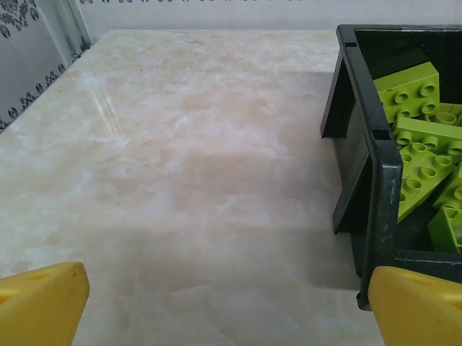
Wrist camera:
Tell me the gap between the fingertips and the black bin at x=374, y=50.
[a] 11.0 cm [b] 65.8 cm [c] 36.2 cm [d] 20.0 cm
d

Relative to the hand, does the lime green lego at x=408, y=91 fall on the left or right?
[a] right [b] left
a

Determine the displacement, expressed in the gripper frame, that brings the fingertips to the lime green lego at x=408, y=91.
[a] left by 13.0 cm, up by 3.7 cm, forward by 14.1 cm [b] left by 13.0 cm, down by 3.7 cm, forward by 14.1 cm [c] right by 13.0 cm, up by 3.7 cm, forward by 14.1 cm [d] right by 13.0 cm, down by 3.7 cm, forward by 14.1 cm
c

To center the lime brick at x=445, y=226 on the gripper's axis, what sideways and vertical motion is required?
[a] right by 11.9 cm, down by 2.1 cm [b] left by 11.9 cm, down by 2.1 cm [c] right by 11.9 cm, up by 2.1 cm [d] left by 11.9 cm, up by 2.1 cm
a

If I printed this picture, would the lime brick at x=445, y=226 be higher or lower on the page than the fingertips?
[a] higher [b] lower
a

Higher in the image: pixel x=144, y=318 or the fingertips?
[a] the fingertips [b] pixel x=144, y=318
a

